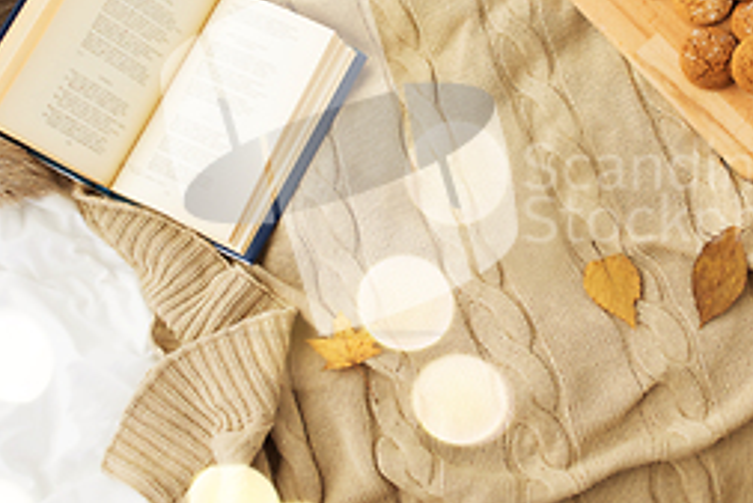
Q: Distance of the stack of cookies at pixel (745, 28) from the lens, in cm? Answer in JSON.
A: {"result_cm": 75.6}
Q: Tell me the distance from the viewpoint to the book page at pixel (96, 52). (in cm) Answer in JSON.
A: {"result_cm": 78.8}
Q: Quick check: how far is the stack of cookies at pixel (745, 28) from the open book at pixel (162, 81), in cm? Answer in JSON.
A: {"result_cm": 45.6}
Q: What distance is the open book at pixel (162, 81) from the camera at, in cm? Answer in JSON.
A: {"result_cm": 81.4}
